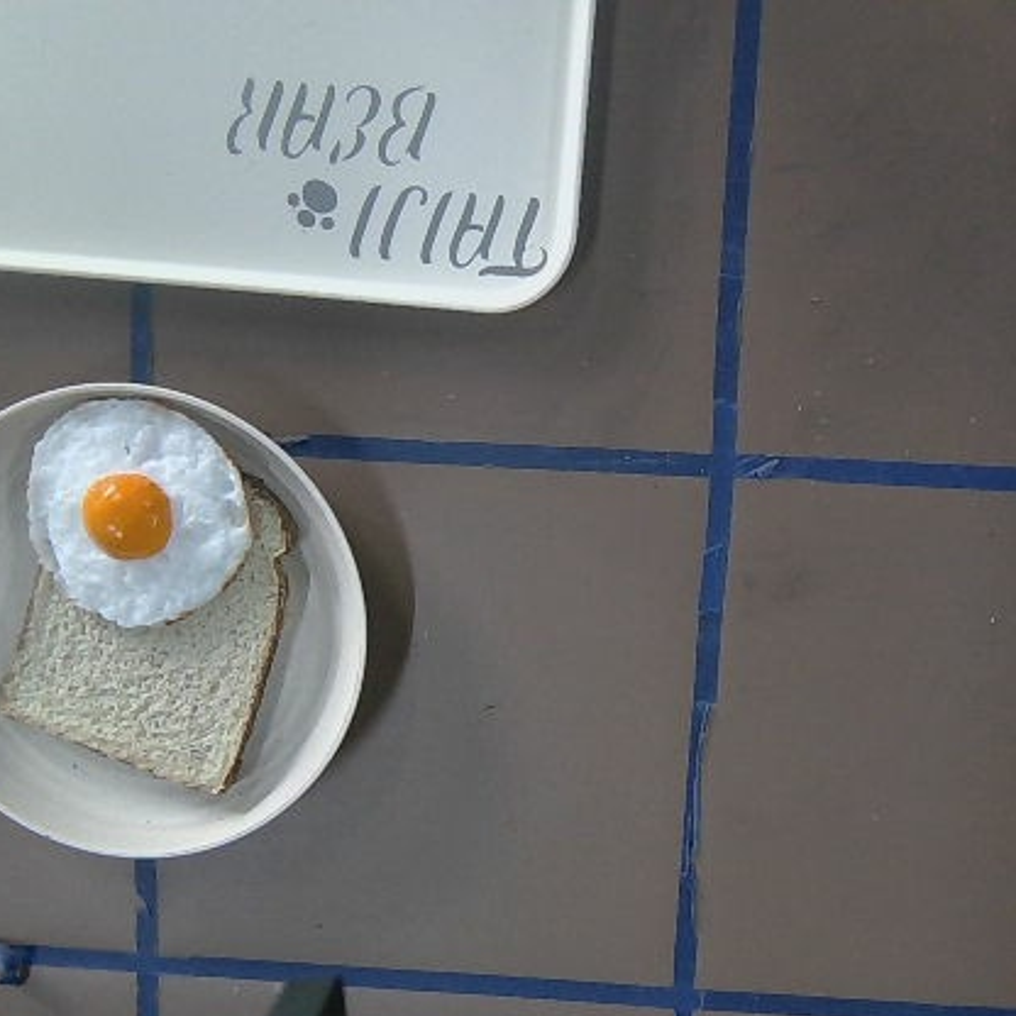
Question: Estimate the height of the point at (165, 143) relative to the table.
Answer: About 0 millimetres.

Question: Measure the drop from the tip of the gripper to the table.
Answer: About 327 millimetres.

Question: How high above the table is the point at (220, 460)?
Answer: About 25 millimetres.

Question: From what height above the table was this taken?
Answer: About 477 millimetres.

